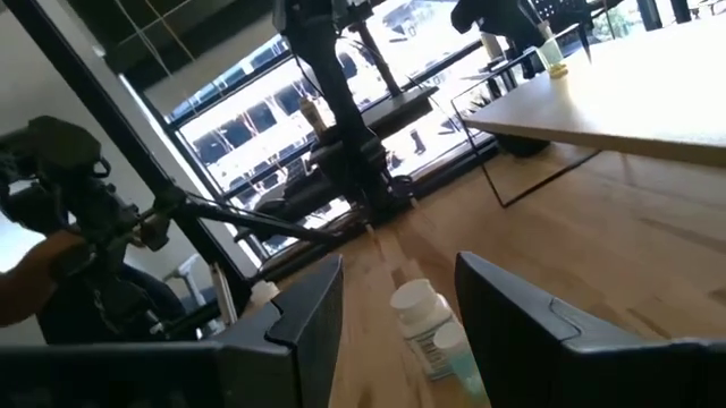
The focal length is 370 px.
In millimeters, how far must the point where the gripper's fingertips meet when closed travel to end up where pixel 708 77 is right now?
268

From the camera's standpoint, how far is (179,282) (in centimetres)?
176.1

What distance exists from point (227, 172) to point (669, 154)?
3.58 meters

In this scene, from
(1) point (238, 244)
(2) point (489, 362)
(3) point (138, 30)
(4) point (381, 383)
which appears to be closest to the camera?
(2) point (489, 362)

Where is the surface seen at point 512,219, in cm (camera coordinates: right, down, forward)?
(19.8, 1.9, 50.8)

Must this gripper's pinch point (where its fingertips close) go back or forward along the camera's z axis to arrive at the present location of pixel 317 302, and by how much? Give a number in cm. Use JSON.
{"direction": "back", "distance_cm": 3.6}

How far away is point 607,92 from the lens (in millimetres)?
311

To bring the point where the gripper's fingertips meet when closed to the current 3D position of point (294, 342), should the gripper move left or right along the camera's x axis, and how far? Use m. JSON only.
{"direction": "left", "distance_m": 0.022}

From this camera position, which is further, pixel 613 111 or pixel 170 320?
pixel 170 320

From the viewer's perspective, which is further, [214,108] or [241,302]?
[214,108]

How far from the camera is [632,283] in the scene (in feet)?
1.04

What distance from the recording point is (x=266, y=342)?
5.7cm

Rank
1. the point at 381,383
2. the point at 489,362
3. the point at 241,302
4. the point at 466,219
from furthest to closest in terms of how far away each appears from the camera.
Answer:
the point at 241,302
the point at 466,219
the point at 381,383
the point at 489,362

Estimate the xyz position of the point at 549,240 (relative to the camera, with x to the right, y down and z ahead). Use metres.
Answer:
(0.208, 0.041, 0.424)

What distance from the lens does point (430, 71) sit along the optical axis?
3.38 meters

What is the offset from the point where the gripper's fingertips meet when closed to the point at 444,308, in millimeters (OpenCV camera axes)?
(55, 72, 215)

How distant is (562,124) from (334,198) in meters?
0.85

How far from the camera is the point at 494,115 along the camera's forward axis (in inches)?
17.35

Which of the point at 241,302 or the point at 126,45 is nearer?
the point at 241,302

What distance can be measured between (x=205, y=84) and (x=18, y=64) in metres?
1.18

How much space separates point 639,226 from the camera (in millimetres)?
371

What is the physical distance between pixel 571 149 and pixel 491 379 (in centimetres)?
61.1

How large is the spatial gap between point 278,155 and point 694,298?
11.101 feet

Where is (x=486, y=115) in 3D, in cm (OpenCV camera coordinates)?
(14.6, -11.3, 46.0)

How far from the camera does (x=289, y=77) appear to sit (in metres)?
3.23

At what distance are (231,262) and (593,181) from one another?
0.66 m

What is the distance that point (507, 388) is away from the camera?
77 millimetres
